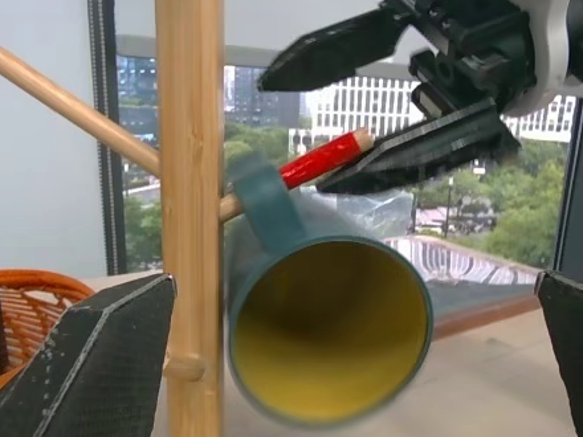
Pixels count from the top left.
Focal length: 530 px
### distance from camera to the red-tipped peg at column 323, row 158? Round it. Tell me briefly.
About 19 centimeters from the camera.

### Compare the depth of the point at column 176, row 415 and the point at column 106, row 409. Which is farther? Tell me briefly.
The point at column 176, row 415 is the more distant one.

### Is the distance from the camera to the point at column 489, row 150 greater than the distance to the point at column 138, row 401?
Yes

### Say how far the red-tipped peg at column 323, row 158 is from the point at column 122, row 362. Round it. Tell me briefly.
It's about 13 centimeters.

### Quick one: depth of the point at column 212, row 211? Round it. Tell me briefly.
The camera is 18 centimeters from the point at column 212, row 211.

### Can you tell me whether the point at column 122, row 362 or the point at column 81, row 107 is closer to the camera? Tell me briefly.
The point at column 122, row 362 is the nearer one.

